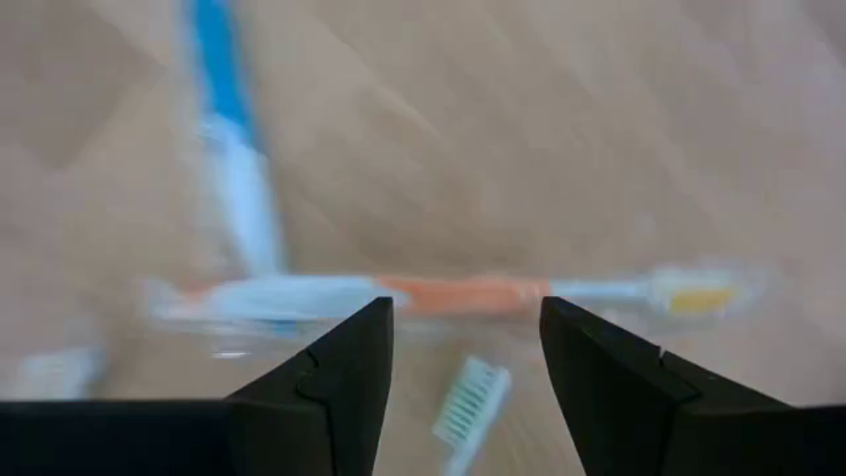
From the camera, how far is the toothbrush at [230, 131]?
0.136m
what sideways move puts the gripper in line with the toothbrush at [230, 131]?
0.073m to the left
In the wrist-mounted camera's frame, is an up or a down shift needed to point at the toothbrush at [230, 131]?
up
